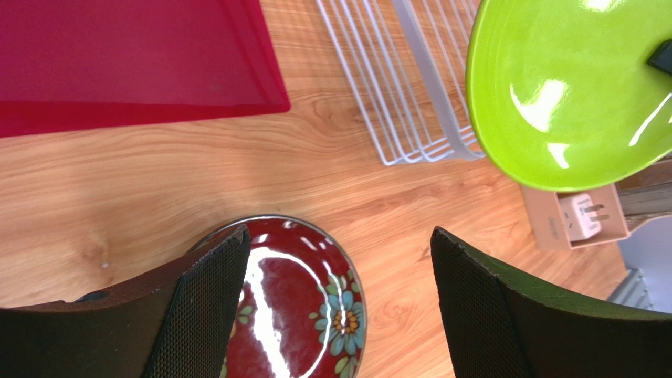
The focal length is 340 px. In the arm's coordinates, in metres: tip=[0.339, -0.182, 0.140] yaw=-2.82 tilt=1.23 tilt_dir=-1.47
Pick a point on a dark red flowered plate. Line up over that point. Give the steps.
Dark red flowered plate: at (300, 324)
Where the gripper would land: (247, 259)
Error right in the image: about 0.042 m
Error up in the image: about -0.047 m
Image right, in the arm's axes = (cos(yaw), sin(yaw)) = (cos(-2.82), sin(-2.82)) = (-0.949, -0.316)
Image up, in the arm's axes = (-sin(yaw), cos(yaw)) = (0.316, -0.949)
Move = error right * image right + error up * image up = 0.042 * (-0.949, -0.316) + (-0.047) * (0.316, -0.949) = (-0.055, 0.031) m
New position = tip + move = (0.339, -0.182) + (-0.055, 0.031) = (0.284, -0.151) m
Length of the move = sqrt((-0.055)^2 + 0.031^2) = 0.063 m
Lined up before the move (within 0.02 m)? 0.063 >= 0.02, so no
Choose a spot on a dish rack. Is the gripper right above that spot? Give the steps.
Dish rack: at (392, 42)
Where the gripper would land: (247, 259)
Error right in the image: about 0.142 m
Error up in the image: about 0.252 m
Image right, in the arm's axes = (cos(yaw), sin(yaw)) = (cos(-2.82), sin(-2.82)) = (-0.949, -0.316)
Image up, in the arm's axes = (-sin(yaw), cos(yaw)) = (0.316, -0.949)
Move = error right * image right + error up * image up = 0.142 * (-0.949, -0.316) + 0.252 * (0.316, -0.949) = (-0.055, -0.284) m
New position = tip + move = (0.339, -0.182) + (-0.055, -0.284) = (0.284, -0.466) m
Length of the move = sqrt((-0.055)^2 + (-0.284)^2) = 0.289 m
Lined up (within 0.02 m)? 0.289 >= 0.02, so no
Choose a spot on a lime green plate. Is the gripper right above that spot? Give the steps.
Lime green plate: at (570, 98)
Where the gripper would land: (247, 259)
Error right in the image: about 0.102 m
Error up in the image: about 0.071 m
Image right, in the arm's axes = (cos(yaw), sin(yaw)) = (cos(-2.82), sin(-2.82)) = (-0.949, -0.316)
Image up, in the arm's axes = (-sin(yaw), cos(yaw)) = (0.316, -0.949)
Move = error right * image right + error up * image up = 0.102 * (-0.949, -0.316) + 0.071 * (0.316, -0.949) = (-0.074, -0.100) m
New position = tip + move = (0.339, -0.182) + (-0.074, -0.100) = (0.265, -0.282) m
Length of the move = sqrt((-0.074)^2 + (-0.100)^2) = 0.124 m
Lined up (within 0.02 m)? 0.124 >= 0.02, so no
